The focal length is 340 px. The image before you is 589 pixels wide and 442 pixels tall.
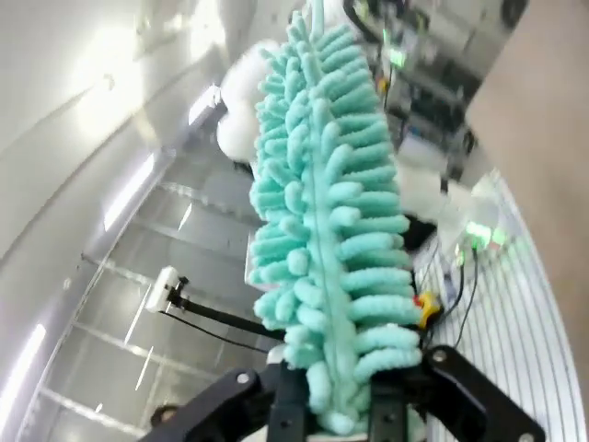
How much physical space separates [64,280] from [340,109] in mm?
2722

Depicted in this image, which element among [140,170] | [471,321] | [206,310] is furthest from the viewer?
[140,170]

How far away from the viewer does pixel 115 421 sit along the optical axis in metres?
1.86

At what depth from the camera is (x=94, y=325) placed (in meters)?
2.25

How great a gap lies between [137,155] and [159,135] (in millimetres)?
411

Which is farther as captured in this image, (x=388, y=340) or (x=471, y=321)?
(x=471, y=321)

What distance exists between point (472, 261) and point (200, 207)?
3.06 metres

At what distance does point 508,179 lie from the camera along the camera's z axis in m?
0.58

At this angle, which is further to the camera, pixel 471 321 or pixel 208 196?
pixel 208 196

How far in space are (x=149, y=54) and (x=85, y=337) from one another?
7.589 feet

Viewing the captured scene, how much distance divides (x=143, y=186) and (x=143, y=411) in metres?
2.16

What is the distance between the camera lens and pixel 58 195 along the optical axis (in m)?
1.87

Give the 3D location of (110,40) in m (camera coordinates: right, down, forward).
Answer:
(-1.194, -1.288, 1.780)

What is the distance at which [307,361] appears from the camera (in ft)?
0.32

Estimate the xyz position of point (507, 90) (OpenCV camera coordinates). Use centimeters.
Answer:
(51.8, -33.1, 62.2)

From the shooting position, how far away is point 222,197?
3.63 m

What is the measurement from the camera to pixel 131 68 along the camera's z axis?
217.5cm

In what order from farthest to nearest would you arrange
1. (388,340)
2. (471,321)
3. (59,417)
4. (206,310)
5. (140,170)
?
(140,170) > (59,417) > (471,321) > (206,310) > (388,340)

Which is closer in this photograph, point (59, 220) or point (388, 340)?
point (388, 340)

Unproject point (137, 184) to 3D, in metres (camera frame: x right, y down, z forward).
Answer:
(-1.469, -0.453, 3.038)

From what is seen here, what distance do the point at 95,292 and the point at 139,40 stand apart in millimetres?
2032

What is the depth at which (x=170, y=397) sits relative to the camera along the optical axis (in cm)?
217.1

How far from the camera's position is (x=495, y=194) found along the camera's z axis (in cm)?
71.4
